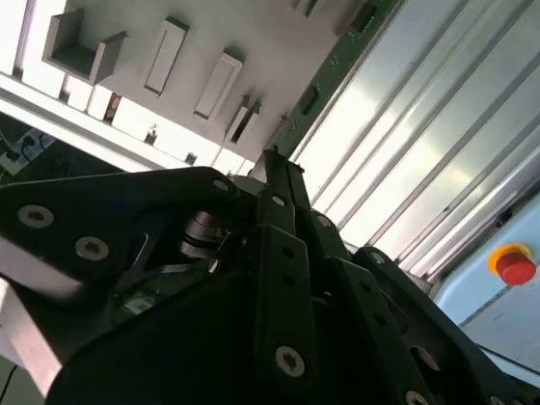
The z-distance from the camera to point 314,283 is 11.0 centimeters.
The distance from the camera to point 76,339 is 6.7 centimeters.
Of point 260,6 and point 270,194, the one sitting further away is point 260,6.
